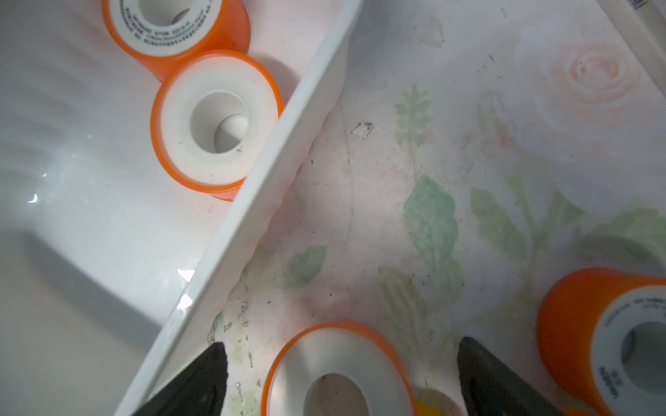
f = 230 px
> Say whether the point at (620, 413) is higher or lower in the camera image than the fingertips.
lower
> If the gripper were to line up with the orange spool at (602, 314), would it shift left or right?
right
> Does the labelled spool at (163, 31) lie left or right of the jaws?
left
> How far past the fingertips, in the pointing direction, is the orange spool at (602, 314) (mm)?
18 millimeters
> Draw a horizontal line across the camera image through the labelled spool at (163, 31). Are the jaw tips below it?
yes
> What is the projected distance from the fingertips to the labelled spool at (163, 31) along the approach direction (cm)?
9.1 centimeters
